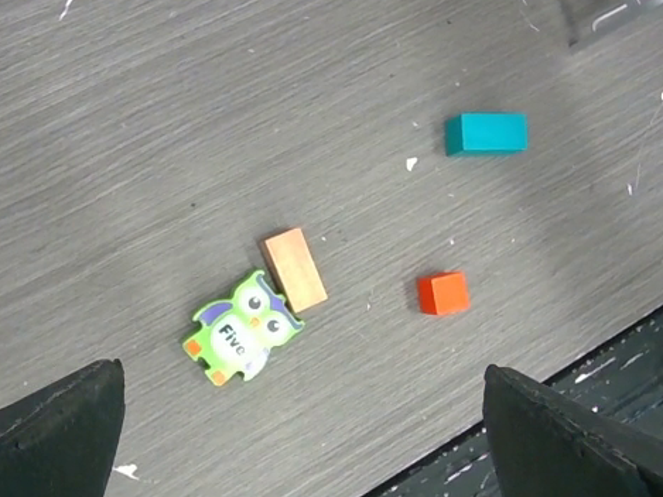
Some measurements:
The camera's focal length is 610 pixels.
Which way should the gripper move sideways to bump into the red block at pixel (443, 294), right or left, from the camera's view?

right

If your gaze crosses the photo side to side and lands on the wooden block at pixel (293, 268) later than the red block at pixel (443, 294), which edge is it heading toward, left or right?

left

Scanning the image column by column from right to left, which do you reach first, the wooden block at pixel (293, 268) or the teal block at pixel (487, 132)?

the teal block

